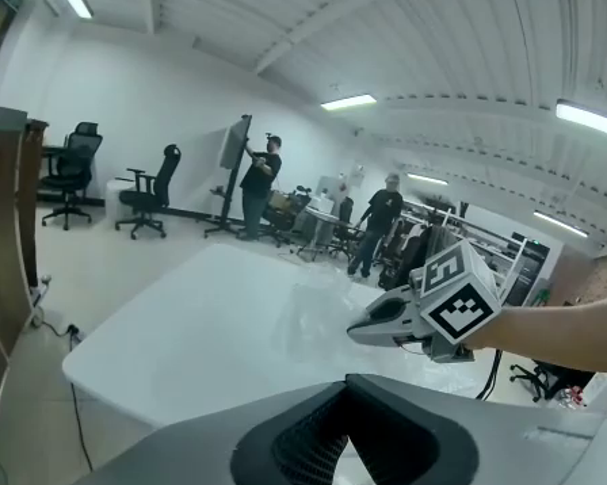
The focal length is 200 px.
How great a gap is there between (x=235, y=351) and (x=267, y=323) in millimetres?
104

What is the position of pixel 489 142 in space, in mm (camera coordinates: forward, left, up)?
(2199, -2680, 1619)

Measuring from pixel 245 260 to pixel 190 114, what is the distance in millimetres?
3408

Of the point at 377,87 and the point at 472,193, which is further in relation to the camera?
the point at 472,193

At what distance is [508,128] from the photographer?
1.659 meters

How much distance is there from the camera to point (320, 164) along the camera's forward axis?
416.6 cm

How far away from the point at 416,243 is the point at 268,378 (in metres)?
1.694

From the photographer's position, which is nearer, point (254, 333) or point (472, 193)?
point (254, 333)

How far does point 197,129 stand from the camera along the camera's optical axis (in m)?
2.995

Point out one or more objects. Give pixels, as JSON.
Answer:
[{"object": "white ceiling", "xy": [442, 29]}]

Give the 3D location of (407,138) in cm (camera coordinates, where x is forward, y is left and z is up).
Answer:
(370.0, -203.6, 219.9)

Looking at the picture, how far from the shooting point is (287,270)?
69.0cm

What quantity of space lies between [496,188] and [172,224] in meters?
6.137

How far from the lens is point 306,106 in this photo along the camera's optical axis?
11.905ft

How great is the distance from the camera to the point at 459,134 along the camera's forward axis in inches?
98.99

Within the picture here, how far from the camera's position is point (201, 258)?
1.885 ft

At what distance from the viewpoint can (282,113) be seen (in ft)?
11.455

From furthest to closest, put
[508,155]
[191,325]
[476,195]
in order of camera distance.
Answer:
[476,195] > [508,155] > [191,325]
